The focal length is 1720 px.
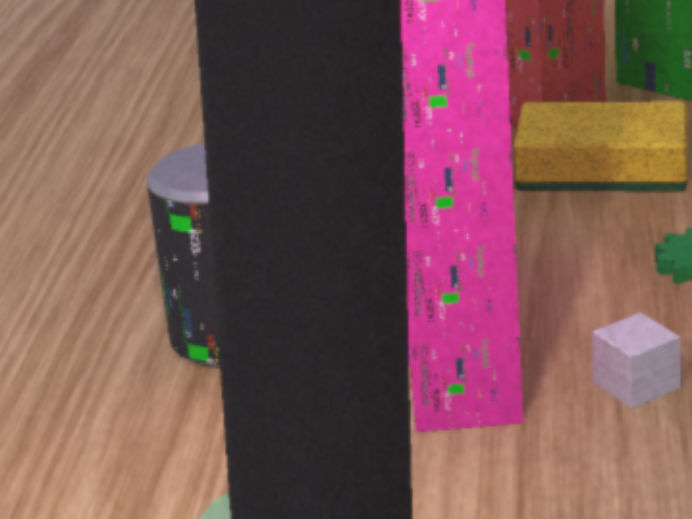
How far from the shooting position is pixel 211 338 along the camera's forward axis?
960 millimetres

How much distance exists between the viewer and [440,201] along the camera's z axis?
0.837 metres

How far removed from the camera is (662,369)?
2.956 ft

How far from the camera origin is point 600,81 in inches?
48.86

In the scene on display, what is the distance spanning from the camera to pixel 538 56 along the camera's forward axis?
1.186 metres

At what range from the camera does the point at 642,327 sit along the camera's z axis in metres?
0.910

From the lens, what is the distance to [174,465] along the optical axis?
35.13 inches

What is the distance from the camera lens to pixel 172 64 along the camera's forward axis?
4.599 ft

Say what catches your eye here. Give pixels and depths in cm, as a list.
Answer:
- sponge [602,147]: 111.6 cm
